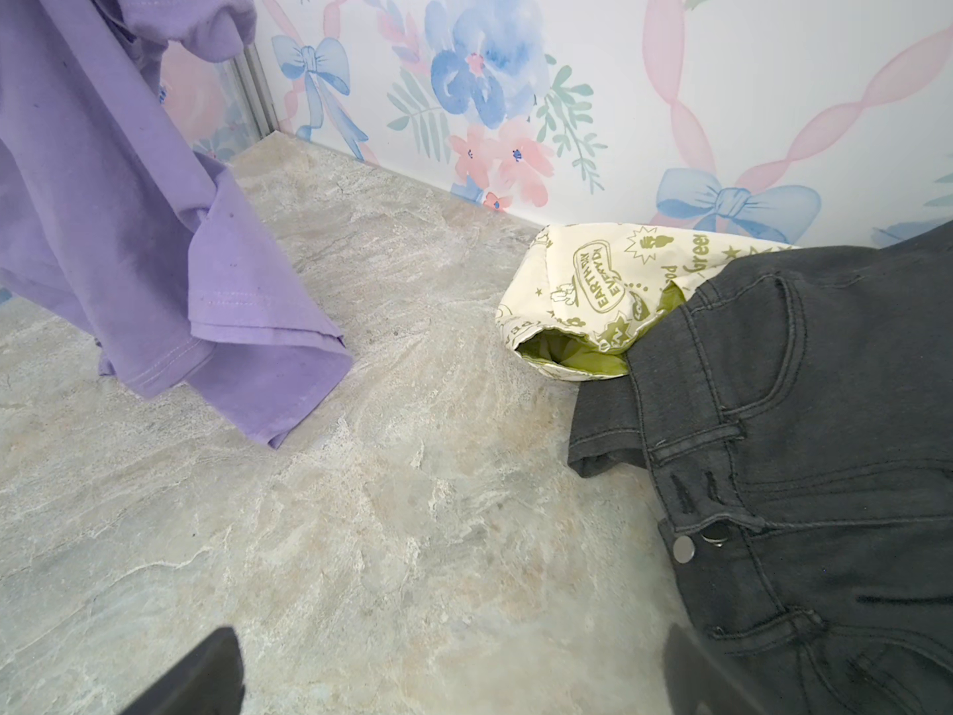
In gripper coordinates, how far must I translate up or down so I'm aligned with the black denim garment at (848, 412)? 1.5in down
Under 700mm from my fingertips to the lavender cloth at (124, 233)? Yes
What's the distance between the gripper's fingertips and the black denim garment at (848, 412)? Approximately 11.4in
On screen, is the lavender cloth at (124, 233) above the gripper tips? Yes
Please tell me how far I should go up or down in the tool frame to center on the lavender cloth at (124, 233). 1.9in up
